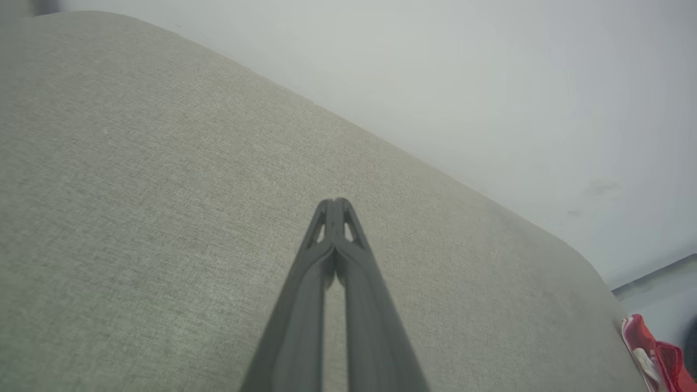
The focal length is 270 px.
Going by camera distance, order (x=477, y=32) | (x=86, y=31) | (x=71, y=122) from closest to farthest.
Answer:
(x=71, y=122) → (x=86, y=31) → (x=477, y=32)

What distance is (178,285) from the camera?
6.54 inches

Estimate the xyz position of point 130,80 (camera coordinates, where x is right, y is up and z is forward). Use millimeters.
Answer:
(-223, 110, 266)

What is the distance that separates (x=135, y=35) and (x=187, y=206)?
0.974 feet

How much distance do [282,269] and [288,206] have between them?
0.063 m

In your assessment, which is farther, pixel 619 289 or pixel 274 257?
pixel 619 289

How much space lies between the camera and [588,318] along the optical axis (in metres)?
0.383

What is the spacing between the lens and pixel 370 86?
0.593 m

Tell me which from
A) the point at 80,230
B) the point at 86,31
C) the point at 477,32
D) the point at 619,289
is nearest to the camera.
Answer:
the point at 80,230

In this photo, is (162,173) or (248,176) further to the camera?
(248,176)

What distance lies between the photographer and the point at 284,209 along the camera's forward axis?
0.243 meters

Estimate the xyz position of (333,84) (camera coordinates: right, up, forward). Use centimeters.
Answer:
(-3.1, 23.1, 59.9)

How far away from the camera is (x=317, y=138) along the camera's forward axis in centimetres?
35.7

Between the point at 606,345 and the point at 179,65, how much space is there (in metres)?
0.697

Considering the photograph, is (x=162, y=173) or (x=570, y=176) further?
(x=570, y=176)

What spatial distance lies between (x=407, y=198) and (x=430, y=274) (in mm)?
109

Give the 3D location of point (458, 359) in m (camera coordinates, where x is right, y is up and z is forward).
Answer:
(0.097, -0.151, 0.229)

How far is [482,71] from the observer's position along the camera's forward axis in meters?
0.552

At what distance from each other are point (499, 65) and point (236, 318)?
63.3 centimetres

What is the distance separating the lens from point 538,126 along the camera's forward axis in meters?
0.612

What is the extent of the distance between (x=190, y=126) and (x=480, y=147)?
0.628 metres

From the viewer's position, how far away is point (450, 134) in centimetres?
64.5

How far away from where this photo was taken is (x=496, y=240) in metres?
0.399
